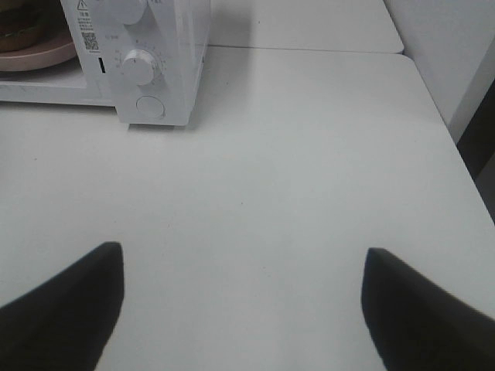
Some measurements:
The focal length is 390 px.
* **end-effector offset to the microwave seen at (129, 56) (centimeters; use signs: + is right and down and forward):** (-12.5, -3.8, 35.3)
